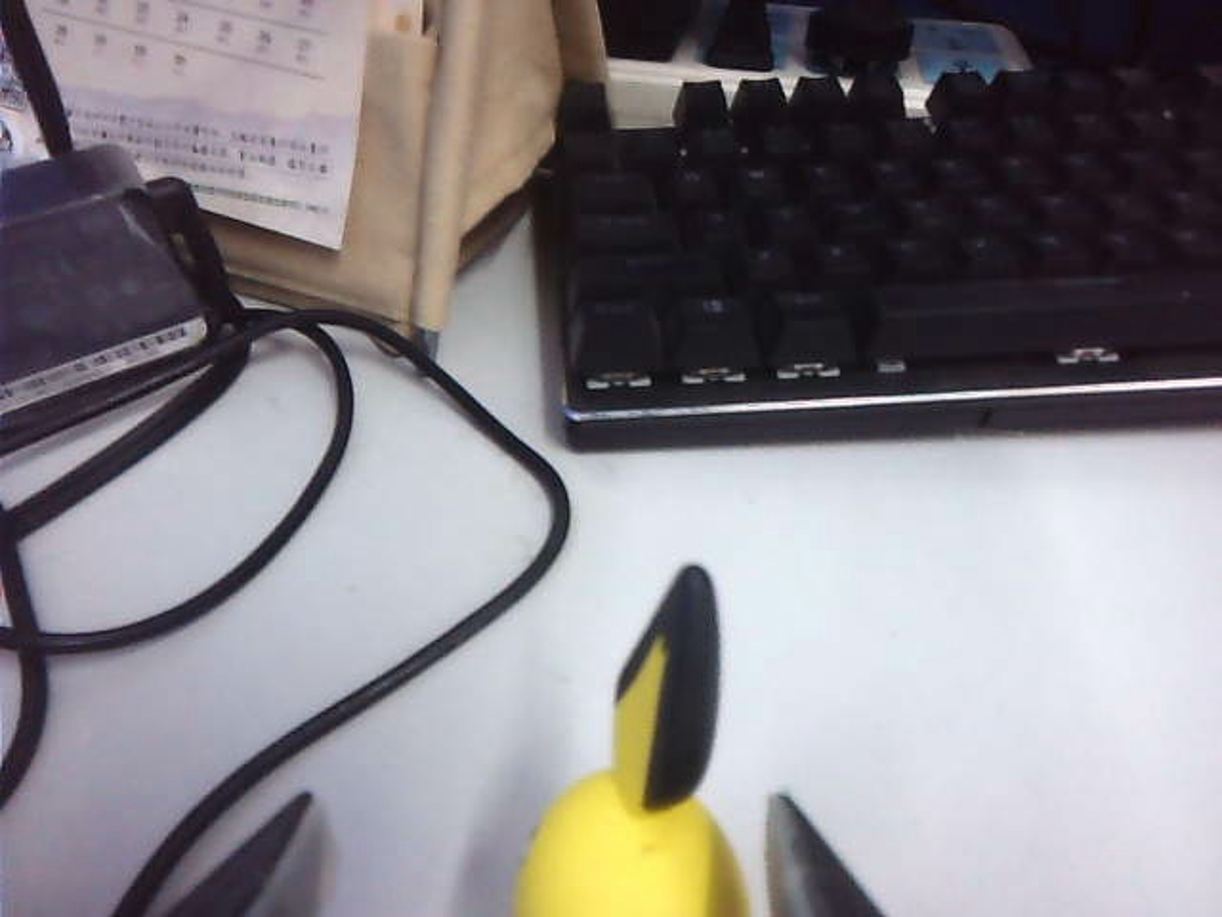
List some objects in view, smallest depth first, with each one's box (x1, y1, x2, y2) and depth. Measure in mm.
1. yellow toy figure: [517, 567, 748, 917]; 101 mm
2. black cable: [0, 504, 50, 808]; 156 mm
3. black cable: [11, 348, 248, 539]; 196 mm
4. black cable: [0, 309, 569, 917]; 196 mm
5. black cable: [0, 0, 73, 157]; 213 mm
6. brown paper bag: [214, 0, 605, 332]; 220 mm
7. black keyboard: [540, 71, 1222, 447]; 224 mm
8. white printed paper: [31, 0, 367, 248]; 231 mm

